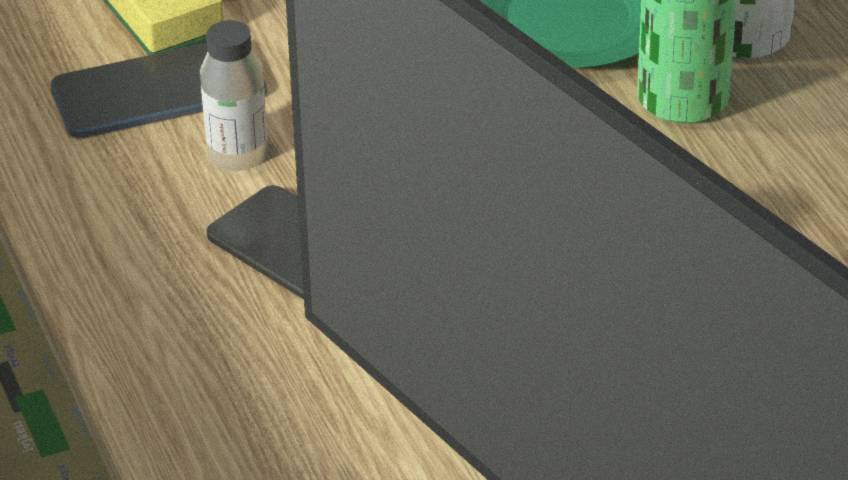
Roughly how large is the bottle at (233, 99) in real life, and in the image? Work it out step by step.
Physical size ~ 11.0 cm
Edge pixels: (227, 20), (239, 170)
Size in the image = sqrt((239 - 227)**2 + (170 - 20)**2) = 150 px
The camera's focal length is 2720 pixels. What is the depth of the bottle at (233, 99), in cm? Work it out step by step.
Depth = focal length * physical size / size in the image = 2720 * 11.0 / 150 = 199.5 cm
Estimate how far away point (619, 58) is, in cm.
195.6
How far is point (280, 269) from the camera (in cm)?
180.2
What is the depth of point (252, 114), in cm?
186.6
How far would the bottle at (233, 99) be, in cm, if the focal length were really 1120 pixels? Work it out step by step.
Depth = focal length * physical size / size in the image = 1120 * 11.0 / 150 = 82.1 cm
